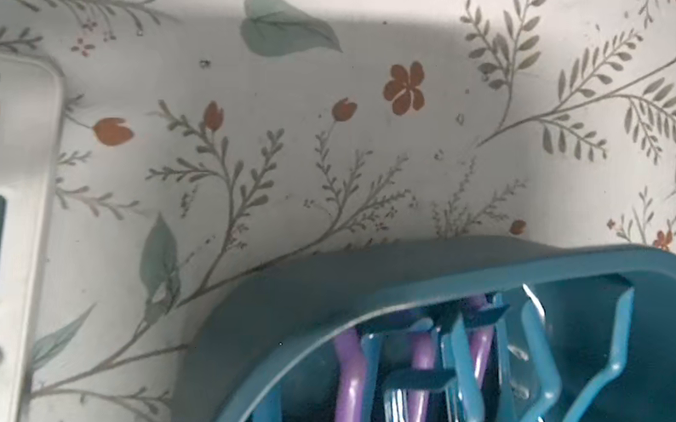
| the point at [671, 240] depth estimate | 9.9 inches |
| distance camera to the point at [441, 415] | 7.0 inches |
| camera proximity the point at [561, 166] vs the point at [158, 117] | the point at [158, 117] |
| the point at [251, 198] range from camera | 6.7 inches |
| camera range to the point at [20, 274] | 5.4 inches |
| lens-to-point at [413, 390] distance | 6.7 inches |
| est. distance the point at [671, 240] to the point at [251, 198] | 7.3 inches |
